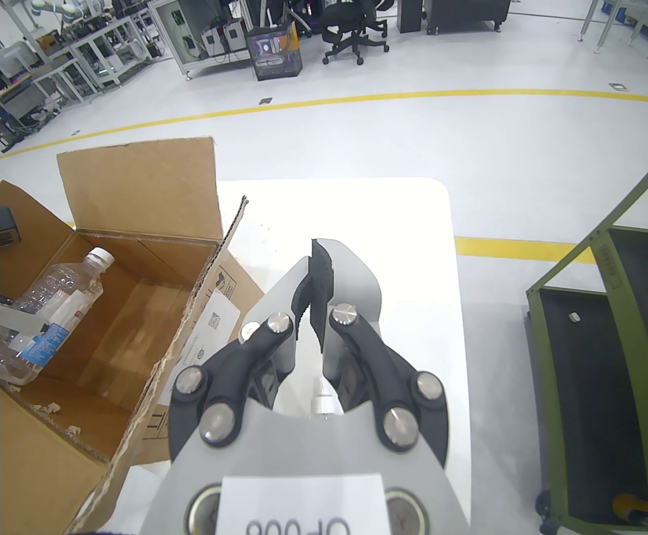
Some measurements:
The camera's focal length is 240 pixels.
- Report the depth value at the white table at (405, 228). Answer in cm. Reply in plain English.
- Measured from the camera, the white table at (405, 228) is 45 cm away.
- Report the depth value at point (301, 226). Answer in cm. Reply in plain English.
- Measured from the camera, point (301, 226) is 51 cm away.
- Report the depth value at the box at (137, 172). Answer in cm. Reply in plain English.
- Measured from the camera, the box at (137, 172) is 30 cm away.
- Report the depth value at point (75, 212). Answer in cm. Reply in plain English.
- Measured from the camera, point (75, 212) is 38 cm away.
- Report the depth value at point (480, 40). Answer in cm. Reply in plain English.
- Measured from the camera, point (480, 40) is 223 cm away.
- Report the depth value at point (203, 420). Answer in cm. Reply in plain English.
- Measured from the camera, point (203, 420) is 6 cm away.
